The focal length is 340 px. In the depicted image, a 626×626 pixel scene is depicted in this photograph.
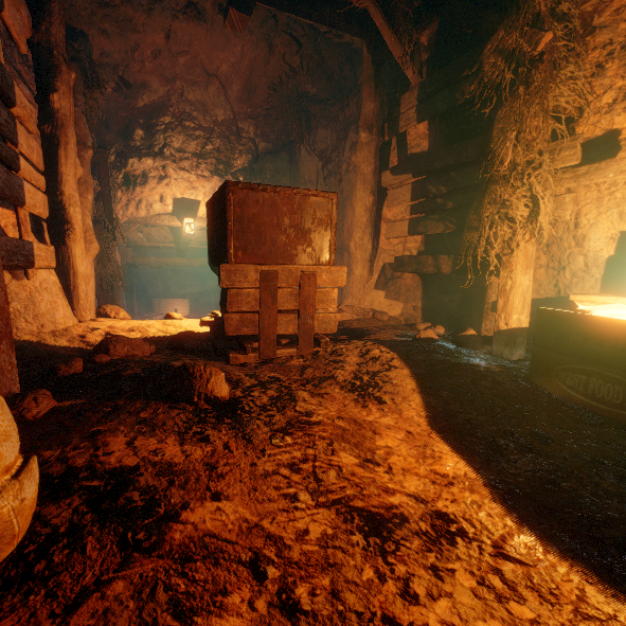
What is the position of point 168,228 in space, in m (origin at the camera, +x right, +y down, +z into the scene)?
(-4.92, -2.86, 11.48)

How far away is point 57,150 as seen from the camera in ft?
12.0

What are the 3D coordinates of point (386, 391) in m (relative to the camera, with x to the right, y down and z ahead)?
(0.50, 0.54, 2.33)

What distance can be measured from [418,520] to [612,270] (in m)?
3.40

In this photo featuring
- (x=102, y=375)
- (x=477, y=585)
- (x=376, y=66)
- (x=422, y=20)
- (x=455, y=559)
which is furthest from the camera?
(x=376, y=66)

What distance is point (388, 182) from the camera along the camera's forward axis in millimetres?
5406

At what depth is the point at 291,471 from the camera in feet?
4.79

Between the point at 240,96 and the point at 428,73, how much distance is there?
12.1 ft

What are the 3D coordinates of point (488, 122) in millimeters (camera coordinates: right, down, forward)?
(2102, -2281, 4205)

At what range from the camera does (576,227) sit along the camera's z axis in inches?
137

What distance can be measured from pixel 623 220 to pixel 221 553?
4.06 meters

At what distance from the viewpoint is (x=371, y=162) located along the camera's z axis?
17.8 ft

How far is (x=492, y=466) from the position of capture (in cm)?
162

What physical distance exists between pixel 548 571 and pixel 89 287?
198 inches

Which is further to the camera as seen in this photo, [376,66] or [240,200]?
[376,66]

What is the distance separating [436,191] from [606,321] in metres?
2.98

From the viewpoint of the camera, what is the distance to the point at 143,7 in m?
5.01

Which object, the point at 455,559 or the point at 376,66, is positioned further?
the point at 376,66

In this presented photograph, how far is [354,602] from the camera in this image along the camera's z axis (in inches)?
36.9

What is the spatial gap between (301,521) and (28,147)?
13.1 feet

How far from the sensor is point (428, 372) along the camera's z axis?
262 cm

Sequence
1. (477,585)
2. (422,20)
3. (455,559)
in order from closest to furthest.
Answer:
1. (477,585)
2. (455,559)
3. (422,20)
